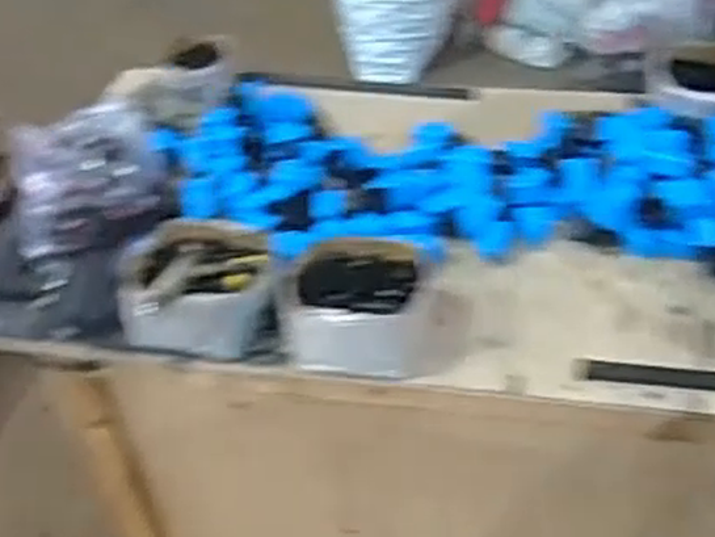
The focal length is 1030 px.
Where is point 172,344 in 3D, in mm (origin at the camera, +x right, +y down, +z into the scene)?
(-199, 82, 1110)

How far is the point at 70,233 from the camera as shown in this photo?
126.5 centimetres

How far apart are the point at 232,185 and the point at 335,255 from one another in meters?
0.265

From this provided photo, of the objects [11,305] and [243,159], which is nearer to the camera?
[11,305]

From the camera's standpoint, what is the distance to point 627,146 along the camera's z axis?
127.6cm

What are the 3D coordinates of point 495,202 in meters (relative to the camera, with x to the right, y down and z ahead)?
(0.169, -0.081, 1.254)

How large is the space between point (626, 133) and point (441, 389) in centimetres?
44.4

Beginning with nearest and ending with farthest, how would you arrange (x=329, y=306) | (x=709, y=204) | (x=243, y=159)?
(x=329, y=306) → (x=709, y=204) → (x=243, y=159)

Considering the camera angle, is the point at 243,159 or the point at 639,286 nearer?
the point at 639,286

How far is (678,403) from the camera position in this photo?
102.4 cm

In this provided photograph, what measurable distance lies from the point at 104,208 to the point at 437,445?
517 mm

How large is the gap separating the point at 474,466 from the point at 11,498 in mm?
806

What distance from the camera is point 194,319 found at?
109.3cm

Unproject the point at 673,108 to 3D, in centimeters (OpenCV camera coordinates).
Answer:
(40.3, -20.4, 129.6)

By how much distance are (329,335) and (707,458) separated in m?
0.434

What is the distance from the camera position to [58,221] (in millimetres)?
1270

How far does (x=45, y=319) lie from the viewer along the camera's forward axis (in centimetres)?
123.3

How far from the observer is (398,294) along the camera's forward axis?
3.572 ft

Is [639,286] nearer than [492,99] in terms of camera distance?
Yes

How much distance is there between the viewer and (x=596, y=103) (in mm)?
1463

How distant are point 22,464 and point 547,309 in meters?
0.948

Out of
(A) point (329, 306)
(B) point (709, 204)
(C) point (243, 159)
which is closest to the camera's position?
(A) point (329, 306)

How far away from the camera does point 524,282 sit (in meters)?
1.189
